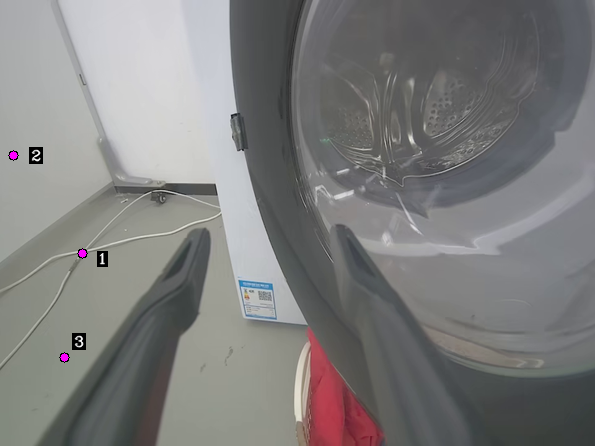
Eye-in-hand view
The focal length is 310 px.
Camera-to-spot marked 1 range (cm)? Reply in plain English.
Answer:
The spot marked 1 sits about 92.2 centimeters away.
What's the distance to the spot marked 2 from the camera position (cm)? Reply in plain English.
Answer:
Approximately 77.7 centimeters.
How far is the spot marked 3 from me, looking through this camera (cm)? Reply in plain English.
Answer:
63.0 centimeters.
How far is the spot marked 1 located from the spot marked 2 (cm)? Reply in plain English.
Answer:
33.9 centimeters
